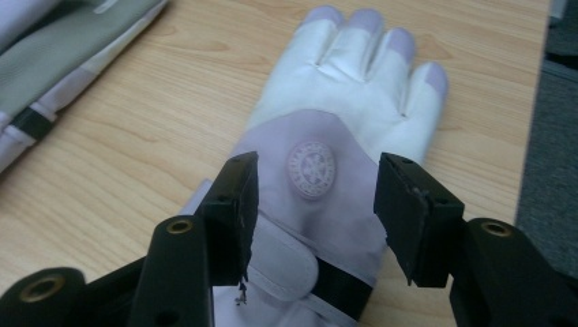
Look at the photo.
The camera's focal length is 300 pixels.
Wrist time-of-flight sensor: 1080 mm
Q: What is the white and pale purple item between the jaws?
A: A glove.
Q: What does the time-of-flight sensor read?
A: The time-of-flight sensor reads 1080 mm.
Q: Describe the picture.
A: A robot's black gripper is over a white and lavender glove with a round emblem, lying on a wood-grain table with some folded fabric at the upper left.
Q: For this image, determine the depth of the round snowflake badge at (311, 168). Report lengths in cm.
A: approximately 13.8 centimetres
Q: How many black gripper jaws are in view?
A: There are two black gripper jaws.
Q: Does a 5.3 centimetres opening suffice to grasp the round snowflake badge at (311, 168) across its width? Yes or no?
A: yes
